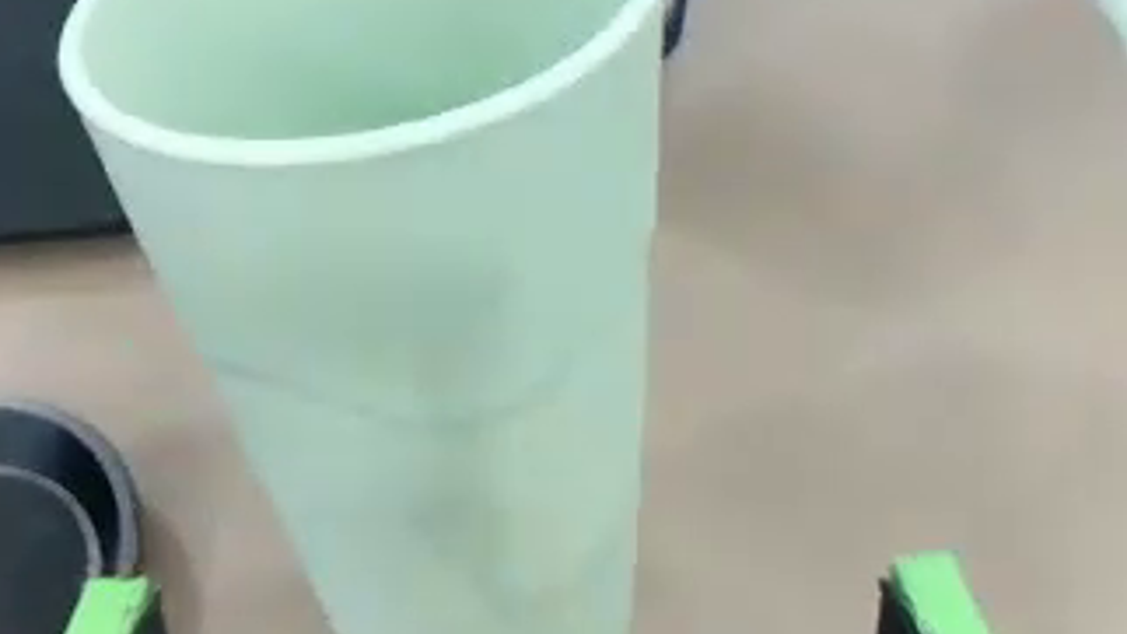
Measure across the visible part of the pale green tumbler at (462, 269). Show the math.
Physical size ≈ 7.3 cm
Opposite edges: (219, 387), (657, 175)
Apparent size = √((657 - 219)² + (387 - 175)²) = 487 px
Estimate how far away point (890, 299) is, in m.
0.343
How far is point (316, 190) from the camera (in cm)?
14.8
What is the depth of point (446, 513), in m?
0.199
